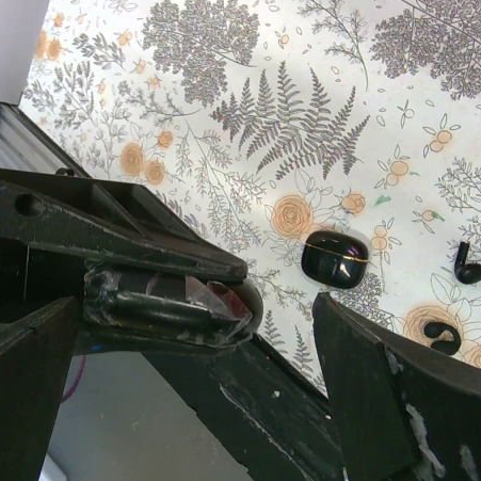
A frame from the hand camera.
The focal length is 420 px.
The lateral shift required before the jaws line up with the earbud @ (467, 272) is 19.3cm to the right.
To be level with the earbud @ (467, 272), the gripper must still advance 9.9cm.
